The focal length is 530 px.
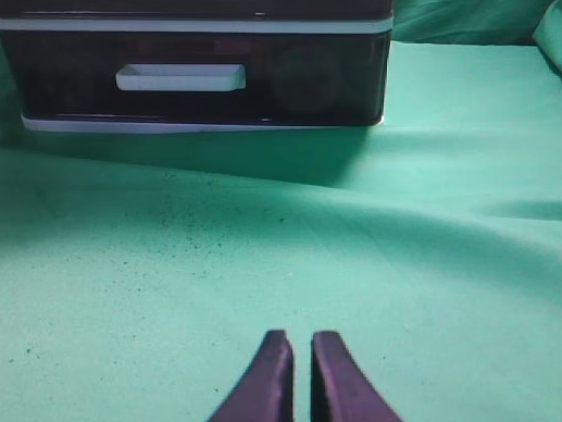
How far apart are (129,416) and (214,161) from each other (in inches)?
8.28

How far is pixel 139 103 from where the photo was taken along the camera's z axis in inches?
17.00

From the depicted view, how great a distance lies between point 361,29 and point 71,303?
265 millimetres

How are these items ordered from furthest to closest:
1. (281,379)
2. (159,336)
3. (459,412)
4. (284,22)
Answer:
(284,22), (159,336), (459,412), (281,379)

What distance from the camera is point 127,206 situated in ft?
1.17

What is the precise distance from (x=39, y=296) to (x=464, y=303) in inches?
8.90

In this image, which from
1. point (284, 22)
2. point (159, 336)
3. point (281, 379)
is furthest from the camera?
point (284, 22)

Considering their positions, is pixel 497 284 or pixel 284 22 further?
pixel 284 22

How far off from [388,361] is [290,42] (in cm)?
24.8

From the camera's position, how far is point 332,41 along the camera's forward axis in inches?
15.49

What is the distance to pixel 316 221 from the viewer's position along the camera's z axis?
332 millimetres

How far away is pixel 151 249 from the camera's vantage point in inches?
12.62

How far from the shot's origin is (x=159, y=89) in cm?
40.1

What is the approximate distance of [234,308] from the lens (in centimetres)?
28.0

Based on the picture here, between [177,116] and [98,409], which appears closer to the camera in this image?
[98,409]

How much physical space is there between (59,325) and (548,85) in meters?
0.46

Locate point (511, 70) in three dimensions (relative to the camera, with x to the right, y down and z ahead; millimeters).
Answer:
(229, -140, 524)

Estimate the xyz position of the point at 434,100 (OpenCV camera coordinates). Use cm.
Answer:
(13.8, -9.9, 47.6)

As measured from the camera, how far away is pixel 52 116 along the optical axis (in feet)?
1.46

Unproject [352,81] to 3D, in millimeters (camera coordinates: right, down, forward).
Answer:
(56, -101, 412)

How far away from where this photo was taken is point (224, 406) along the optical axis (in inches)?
3.30

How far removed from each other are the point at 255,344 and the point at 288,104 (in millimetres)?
223

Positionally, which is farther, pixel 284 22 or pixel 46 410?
pixel 284 22
